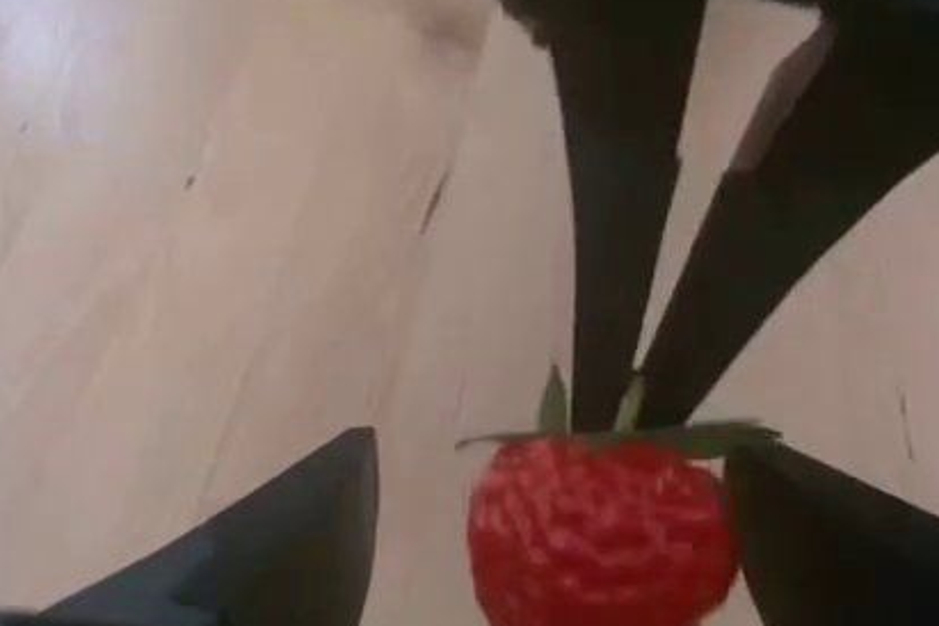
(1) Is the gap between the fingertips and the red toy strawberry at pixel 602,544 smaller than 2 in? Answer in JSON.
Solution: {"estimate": true}
